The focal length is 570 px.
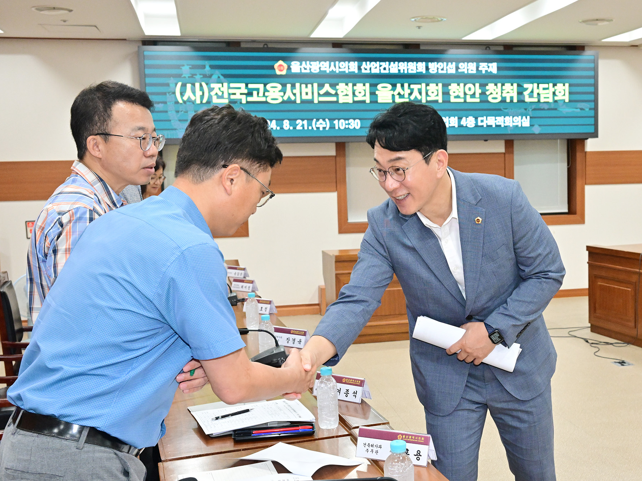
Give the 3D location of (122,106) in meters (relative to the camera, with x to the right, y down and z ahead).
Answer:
(-0.69, -0.47, 2.01)

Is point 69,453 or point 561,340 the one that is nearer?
point 69,453

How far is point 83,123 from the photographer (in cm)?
202

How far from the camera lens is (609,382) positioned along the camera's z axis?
4.09 m

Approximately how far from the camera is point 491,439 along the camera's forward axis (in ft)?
10.7

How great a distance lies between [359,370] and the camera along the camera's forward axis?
4.49m

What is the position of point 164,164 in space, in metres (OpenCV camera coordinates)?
(-1.16, -0.57, 4.26)

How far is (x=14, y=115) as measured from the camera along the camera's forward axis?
5704mm

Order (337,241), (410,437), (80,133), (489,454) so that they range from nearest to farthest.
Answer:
(410,437) → (80,133) → (489,454) → (337,241)

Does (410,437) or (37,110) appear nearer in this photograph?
(410,437)

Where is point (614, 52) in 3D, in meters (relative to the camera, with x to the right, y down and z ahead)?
(3.47, -2.23, 6.76)

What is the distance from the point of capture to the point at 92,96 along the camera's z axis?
6.57 feet

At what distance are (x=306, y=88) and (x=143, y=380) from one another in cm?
509

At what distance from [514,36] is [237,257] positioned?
3.81m

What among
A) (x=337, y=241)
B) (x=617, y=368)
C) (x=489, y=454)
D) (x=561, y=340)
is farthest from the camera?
(x=337, y=241)

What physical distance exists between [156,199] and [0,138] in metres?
5.43

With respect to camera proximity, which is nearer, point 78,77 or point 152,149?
point 152,149

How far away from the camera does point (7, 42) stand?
562 cm

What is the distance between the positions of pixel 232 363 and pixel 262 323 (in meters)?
1.66

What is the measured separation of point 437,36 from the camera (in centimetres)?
606

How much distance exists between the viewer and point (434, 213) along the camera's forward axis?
1791mm

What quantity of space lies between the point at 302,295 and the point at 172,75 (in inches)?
105

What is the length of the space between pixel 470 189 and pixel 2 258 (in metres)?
5.45
